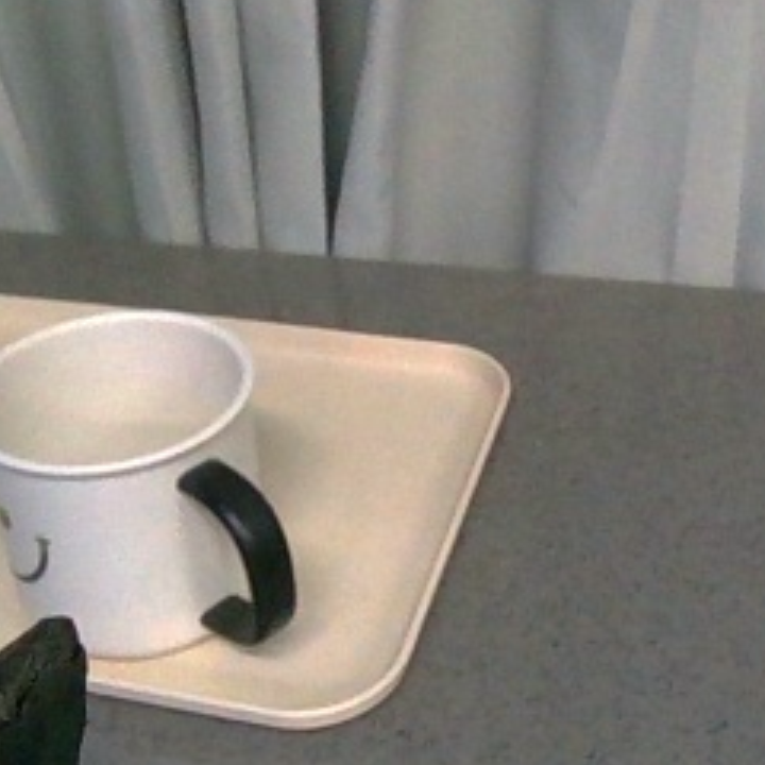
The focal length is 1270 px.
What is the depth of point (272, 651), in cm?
43.0
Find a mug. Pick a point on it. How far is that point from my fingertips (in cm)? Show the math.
Where the fingertips would meet: at (607, 663), depth ≈ 10.0 cm
Mug: at (106, 425), depth ≈ 46.1 cm
Forward = object depth - fingertip depth = 46.1 - 10.0 = 36.1 cm
Right of the fingertips ≈ -15.4 cm
Down from the fingertips ≈ -0.5 cm
Total distance = √(forward² + right² + down²) = √(36.1² + (-15.4)² + (-0.5)²) = 39.3 cm
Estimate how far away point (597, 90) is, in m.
0.59
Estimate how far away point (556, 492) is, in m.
0.51
